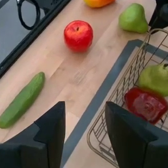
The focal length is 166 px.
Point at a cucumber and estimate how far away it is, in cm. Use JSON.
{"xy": [22, 100], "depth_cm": 39.2}
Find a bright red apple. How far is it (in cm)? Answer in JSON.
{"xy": [78, 36], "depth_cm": 40.9}
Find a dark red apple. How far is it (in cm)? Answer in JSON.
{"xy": [146, 104], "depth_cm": 33.8}
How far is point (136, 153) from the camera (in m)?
0.068
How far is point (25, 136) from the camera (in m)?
0.061
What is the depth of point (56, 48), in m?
0.479
